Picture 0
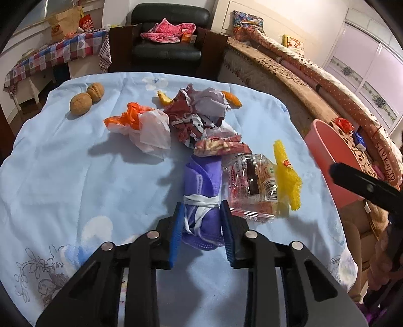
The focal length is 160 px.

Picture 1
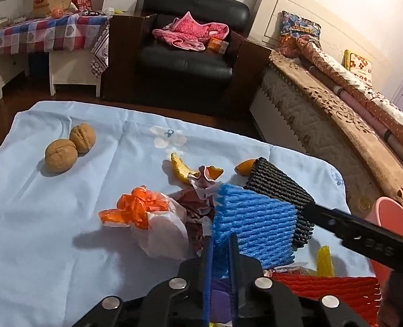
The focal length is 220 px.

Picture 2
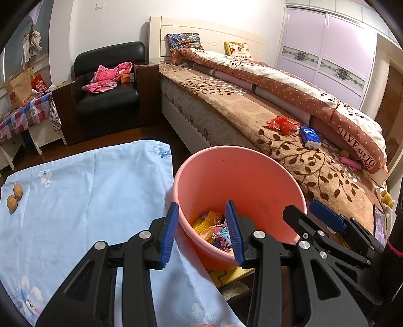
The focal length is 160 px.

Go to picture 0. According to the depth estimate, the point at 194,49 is 981 mm from the camera.
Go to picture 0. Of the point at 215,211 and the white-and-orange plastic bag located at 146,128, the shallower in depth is the point at 215,211.
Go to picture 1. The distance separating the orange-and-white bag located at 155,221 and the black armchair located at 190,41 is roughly 1319 mm.
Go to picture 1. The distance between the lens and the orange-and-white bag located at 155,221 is 148 mm.
